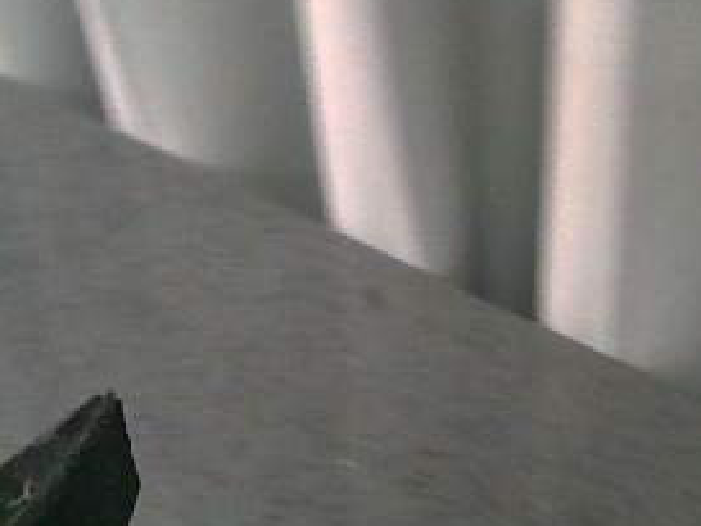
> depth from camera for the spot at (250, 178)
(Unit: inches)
Roughly 21.2 in
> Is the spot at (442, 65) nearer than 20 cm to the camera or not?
Nope
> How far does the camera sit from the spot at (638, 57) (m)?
Roughly 0.315 m
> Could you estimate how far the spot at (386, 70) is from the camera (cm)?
Roughly 40.3 cm
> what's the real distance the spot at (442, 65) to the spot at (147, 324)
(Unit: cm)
Roughly 16.9 cm
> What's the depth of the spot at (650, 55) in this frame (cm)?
Roughly 31.5 cm
